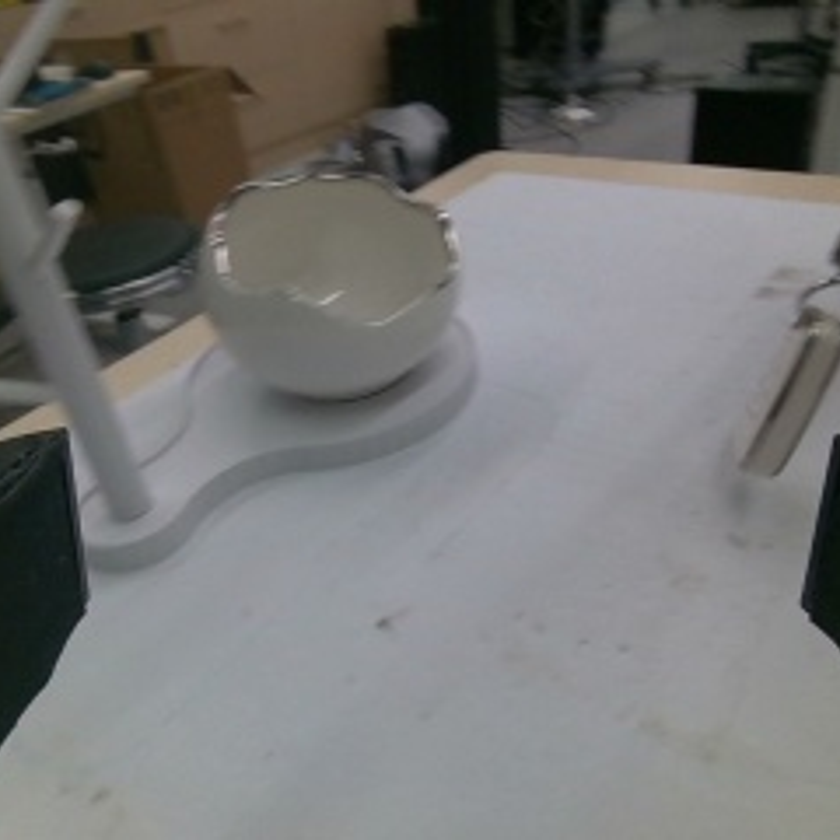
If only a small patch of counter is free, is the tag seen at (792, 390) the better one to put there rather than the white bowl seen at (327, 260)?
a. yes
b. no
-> a. yes
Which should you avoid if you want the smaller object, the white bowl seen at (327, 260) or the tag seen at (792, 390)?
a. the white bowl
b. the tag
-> a. the white bowl
